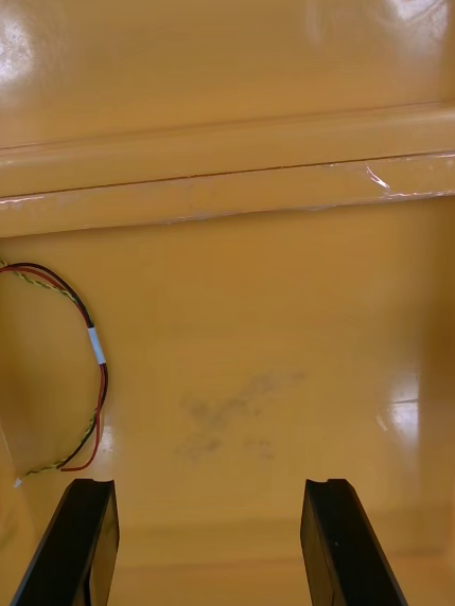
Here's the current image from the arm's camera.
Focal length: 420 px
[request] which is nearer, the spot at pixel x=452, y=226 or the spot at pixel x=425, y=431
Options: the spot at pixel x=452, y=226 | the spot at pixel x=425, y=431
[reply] the spot at pixel x=452, y=226
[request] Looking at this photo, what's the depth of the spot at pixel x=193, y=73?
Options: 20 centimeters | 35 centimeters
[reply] 20 centimeters
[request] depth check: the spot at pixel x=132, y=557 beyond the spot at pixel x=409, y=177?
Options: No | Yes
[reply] Yes
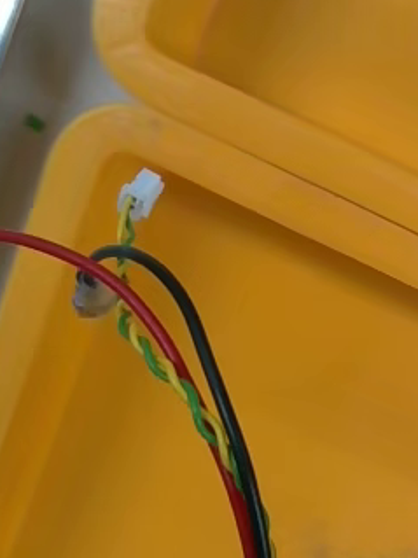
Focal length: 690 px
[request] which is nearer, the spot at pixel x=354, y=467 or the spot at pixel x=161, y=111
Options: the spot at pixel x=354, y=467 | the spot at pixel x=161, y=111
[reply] the spot at pixel x=161, y=111
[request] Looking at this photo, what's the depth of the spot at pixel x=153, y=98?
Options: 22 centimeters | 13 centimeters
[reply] 22 centimeters
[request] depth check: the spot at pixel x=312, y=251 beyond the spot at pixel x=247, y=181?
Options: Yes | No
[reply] Yes
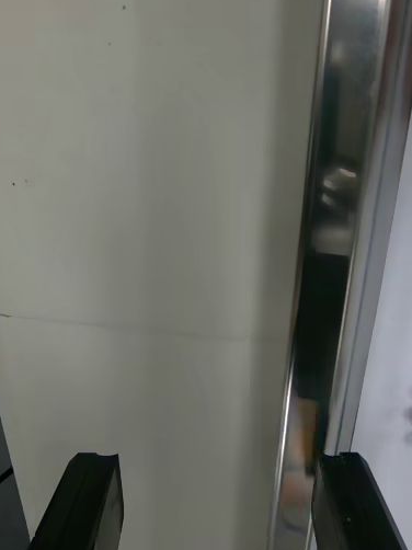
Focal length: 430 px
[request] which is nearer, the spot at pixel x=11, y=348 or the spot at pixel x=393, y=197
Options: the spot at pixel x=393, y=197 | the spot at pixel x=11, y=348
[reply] the spot at pixel x=393, y=197
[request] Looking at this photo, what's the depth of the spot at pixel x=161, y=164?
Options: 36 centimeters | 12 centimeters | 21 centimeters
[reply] 12 centimeters
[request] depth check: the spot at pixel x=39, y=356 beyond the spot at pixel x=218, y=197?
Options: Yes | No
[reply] Yes
